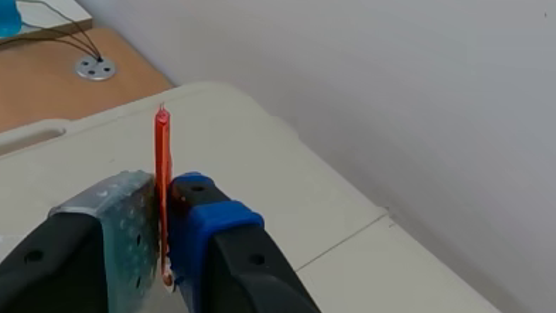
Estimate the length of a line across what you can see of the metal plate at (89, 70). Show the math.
Real size ≈ 7.2 cm
Edges: (75, 67), (115, 67)
Apparent size = 115 - 75 = 40 px
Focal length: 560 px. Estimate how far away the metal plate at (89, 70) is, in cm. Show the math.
Depth = focal length · real size / apparent size = 560 · 7.2 / 40 = 100.8 cm
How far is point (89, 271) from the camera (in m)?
0.098
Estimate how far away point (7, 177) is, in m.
0.523
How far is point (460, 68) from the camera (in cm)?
60.9
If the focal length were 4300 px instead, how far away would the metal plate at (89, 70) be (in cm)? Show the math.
Depth = focal length · real size / apparent size = 4300 · 7.2 / 40 = 774.0 cm
